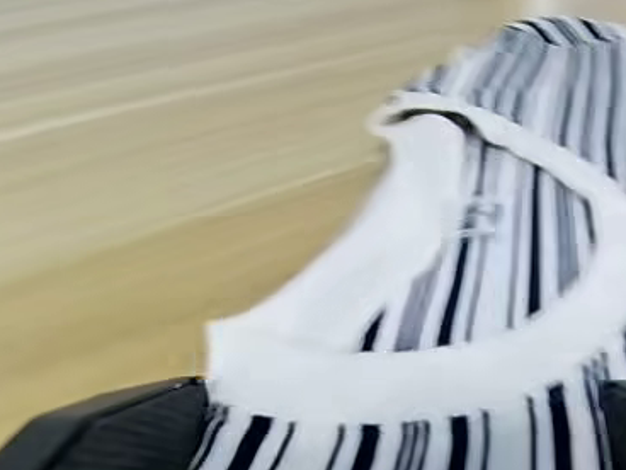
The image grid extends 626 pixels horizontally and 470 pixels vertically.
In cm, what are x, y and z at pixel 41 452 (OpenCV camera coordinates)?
(-3.2, 2.6, 6.3)

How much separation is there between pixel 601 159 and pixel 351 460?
0.15 meters

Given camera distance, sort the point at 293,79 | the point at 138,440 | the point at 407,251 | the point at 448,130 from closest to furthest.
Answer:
the point at 138,440 < the point at 407,251 < the point at 448,130 < the point at 293,79

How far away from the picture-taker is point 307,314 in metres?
0.13

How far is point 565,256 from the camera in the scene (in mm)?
142

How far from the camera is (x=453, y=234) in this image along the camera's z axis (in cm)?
15.9

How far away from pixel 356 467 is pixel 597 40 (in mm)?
260

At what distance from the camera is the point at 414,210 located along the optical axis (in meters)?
0.17

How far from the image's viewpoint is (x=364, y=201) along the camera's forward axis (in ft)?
0.59

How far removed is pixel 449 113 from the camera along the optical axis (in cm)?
22.5

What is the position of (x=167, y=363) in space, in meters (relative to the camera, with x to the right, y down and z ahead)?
(-0.034, 0.030, 0.124)

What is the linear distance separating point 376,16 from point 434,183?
253mm

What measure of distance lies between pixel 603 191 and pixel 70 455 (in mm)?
169

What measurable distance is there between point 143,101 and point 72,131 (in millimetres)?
40

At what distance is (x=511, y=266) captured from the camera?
0.14m

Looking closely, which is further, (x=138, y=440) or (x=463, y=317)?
(x=463, y=317)

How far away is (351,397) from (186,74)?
251 millimetres

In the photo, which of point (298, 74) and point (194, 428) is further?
point (298, 74)

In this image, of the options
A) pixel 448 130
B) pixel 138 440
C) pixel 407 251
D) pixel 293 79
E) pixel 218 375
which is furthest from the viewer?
pixel 293 79

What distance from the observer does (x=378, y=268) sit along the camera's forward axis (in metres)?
0.15

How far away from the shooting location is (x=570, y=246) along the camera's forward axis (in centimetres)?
14.6

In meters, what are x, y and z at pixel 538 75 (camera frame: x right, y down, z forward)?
(0.107, -0.075, 0.249)

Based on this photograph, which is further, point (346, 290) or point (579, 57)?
point (579, 57)
